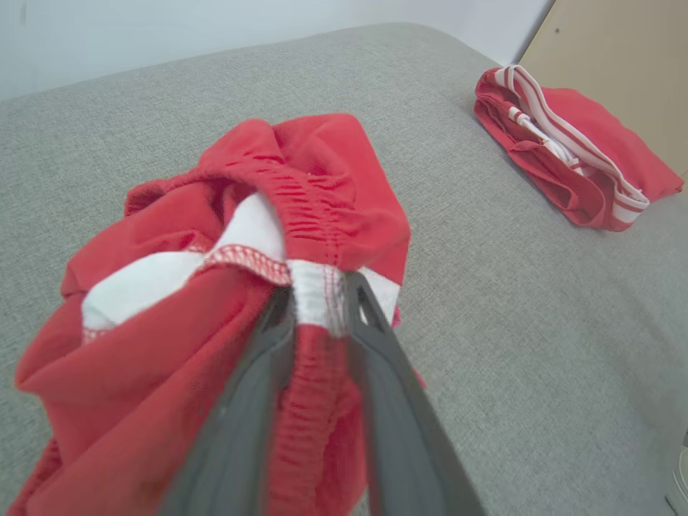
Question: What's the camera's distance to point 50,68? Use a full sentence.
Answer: Point 50,68 sits 0.345 m from the camera.

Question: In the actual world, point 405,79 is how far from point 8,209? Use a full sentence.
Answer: Point 405,79 and point 8,209 sit about 0.333 m from each other.

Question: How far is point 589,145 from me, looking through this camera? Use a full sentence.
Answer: The camera is separated from point 589,145 by 0.283 m.

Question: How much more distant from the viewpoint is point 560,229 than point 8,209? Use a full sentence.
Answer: Point 560,229 sits deeper in the scene than point 8,209, by 0.112 m.

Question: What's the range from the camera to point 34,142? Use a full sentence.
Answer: Point 34,142 has a depth from the camera of 0.194 m.

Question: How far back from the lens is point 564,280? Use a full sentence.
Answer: In camera coordinates, point 564,280 has a depth of 0.243 m.

